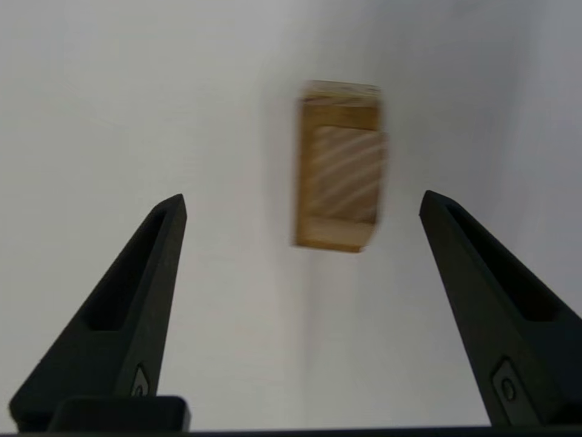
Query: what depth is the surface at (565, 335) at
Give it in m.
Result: The depth is 0.074 metres.
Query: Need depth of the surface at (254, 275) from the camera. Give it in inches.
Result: Roughly 9.0 inches.
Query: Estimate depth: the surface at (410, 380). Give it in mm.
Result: 248 millimetres.
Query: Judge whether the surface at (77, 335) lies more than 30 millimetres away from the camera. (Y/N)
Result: Y
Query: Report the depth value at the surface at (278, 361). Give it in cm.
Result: It's 25.9 centimetres away.
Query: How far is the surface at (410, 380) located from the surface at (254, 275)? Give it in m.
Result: Close to 0.121 metres.
